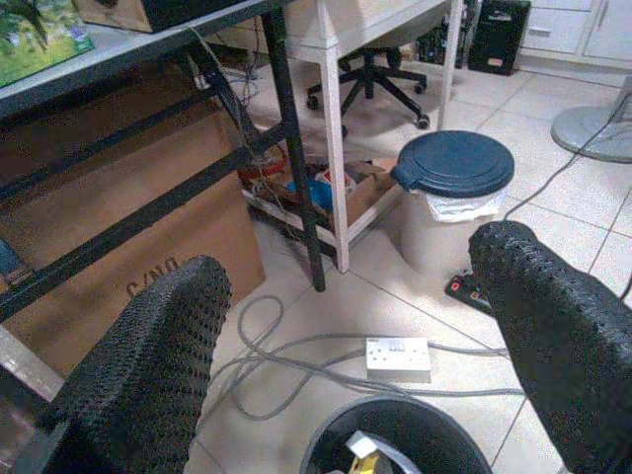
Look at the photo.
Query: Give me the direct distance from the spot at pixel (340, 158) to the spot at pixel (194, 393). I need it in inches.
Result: A straight line from the spot at pixel (340, 158) to the spot at pixel (194, 393) would be 31.7 in long.
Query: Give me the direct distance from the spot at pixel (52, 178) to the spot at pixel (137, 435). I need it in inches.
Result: A straight line from the spot at pixel (52, 178) to the spot at pixel (137, 435) would be 25.4 in long.
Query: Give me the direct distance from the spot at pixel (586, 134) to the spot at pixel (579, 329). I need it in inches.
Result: A straight line from the spot at pixel (586, 134) to the spot at pixel (579, 329) would be 64.6 in long.
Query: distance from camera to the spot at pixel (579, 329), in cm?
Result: The distance between the lens and the spot at pixel (579, 329) is 6.3 cm.
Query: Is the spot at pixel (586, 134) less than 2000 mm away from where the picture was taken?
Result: Yes.
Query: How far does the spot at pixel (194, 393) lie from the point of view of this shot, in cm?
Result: Looking through the camera, the spot at pixel (194, 393) is about 7.9 cm away.
